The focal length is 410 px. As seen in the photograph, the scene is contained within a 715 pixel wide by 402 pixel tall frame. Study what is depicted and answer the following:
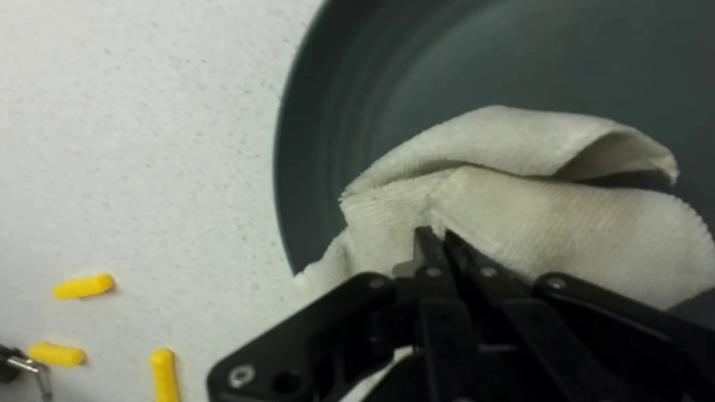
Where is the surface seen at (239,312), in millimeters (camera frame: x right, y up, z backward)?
(-80, -73, -273)

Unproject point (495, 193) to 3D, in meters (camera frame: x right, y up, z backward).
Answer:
(0.052, 0.003, -0.157)

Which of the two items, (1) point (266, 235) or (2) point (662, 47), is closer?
(2) point (662, 47)

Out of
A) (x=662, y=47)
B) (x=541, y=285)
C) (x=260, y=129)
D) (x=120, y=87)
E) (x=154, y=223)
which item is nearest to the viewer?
(x=541, y=285)

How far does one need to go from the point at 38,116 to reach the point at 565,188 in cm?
32.1

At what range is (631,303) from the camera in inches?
4.35

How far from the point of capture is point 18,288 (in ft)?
1.15

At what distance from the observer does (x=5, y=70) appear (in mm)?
271

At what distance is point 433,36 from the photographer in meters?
0.18

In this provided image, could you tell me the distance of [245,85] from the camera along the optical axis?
0.713 feet

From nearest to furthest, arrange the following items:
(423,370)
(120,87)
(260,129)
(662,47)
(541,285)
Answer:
(423,370)
(541,285)
(662,47)
(260,129)
(120,87)

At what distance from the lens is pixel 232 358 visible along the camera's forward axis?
0.09m

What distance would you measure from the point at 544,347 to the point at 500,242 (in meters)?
0.06

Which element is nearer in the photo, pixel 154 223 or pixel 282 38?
pixel 282 38

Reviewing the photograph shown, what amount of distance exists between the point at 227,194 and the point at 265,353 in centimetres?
16.8

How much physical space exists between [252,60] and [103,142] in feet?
0.41

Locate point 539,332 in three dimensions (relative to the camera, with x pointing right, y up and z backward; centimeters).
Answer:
(4.1, -2.9, -9.2)

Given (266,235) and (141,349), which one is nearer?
(266,235)

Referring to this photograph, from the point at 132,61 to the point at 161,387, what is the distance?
235 millimetres

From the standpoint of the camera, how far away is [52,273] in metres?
0.33

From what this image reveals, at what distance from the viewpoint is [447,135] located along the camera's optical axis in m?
0.17

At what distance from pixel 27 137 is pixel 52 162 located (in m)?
0.02

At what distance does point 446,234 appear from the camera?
0.16 metres
